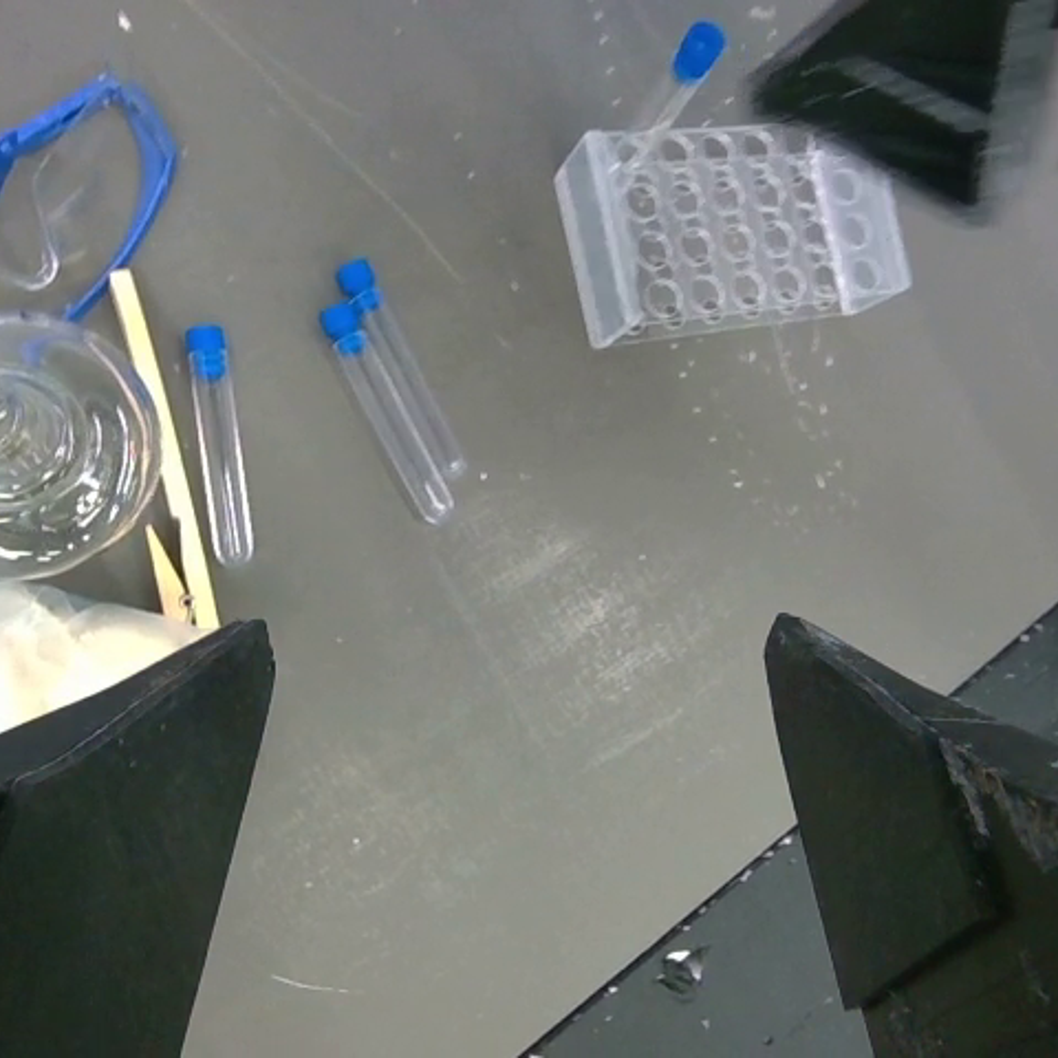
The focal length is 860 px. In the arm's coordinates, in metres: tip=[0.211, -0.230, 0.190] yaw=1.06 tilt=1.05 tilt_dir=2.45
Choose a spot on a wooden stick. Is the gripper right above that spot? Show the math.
Wooden stick: pixel (124, 285)
Spot straight below the gripper: (378, 650)
Gap right in the image ~ -0.092 m
Gap up in the image ~ 0.123 m
Image right, in the arm's axes = (cos(yaw), sin(yaw)) = (cos(1.06), sin(1.06)) = (0.489, 0.872)
Image up, in the arm's axes = (-sin(yaw), cos(yaw)) = (-0.872, 0.489)
Move = gap right * image right + gap up * image up = -0.092 * (0.489, 0.872) + 0.123 * (-0.872, 0.489) = (-0.152, -0.020) m
New position = tip + move = (0.211, -0.230) + (-0.152, -0.020) = (0.059, -0.250) m
Length of the move = sqrt((-0.152)**2 + (-0.020)**2) = 0.153 m
Lined up (within 0.02 m)? 0.153 >= 0.02, so no
